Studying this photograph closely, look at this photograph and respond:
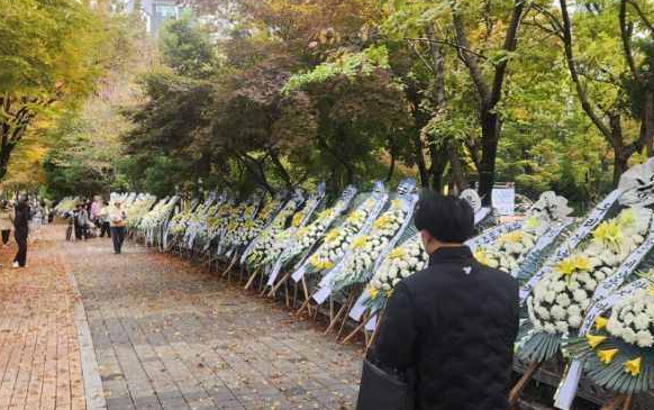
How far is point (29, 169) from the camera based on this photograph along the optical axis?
119 feet

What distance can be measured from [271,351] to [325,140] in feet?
17.6

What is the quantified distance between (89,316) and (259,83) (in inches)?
175

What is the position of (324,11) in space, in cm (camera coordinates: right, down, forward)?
(-5, -323, 986)

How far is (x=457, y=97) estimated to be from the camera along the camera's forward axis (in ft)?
24.7

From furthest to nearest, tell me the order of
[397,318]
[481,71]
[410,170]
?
[410,170]
[481,71]
[397,318]

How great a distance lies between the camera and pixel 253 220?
12.0m

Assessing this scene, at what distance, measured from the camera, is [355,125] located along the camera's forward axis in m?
11.1

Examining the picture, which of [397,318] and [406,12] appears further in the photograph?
[406,12]

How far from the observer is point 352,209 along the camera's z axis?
9.04m

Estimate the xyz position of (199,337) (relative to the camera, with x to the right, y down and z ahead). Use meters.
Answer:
(-1.63, 1.69, 7.49)

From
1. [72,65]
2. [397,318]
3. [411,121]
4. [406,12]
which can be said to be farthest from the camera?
[72,65]

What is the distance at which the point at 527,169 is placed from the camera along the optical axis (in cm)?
3014

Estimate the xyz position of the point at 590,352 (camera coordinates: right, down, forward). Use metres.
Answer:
(1.62, 0.91, 3.66)

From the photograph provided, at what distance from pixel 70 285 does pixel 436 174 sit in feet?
26.6

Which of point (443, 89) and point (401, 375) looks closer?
point (401, 375)

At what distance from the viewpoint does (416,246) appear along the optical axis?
249 inches

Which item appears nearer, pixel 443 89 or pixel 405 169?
pixel 443 89

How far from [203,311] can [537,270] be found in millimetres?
5818

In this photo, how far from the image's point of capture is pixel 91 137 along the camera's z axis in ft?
106

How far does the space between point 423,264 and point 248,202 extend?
7579mm

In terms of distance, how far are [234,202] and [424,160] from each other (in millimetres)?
4723

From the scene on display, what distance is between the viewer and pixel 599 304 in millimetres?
3764
